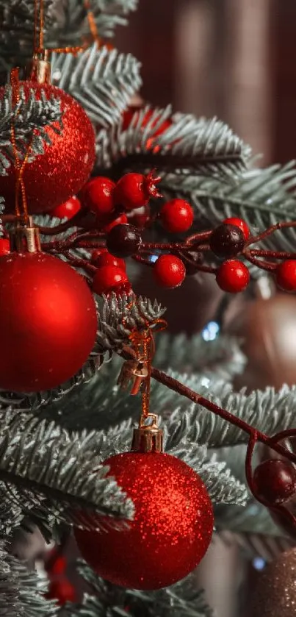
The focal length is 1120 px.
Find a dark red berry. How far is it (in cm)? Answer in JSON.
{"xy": [135, 190], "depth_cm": 48.4}
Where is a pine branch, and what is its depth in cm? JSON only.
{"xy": [172, 145], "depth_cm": 63.1}
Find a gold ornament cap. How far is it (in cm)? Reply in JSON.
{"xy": [148, 435], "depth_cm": 48.5}
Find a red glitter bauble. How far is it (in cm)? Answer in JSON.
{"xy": [153, 524], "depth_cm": 45.6}
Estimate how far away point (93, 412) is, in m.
0.612
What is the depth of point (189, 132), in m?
0.633
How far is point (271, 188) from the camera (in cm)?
64.5
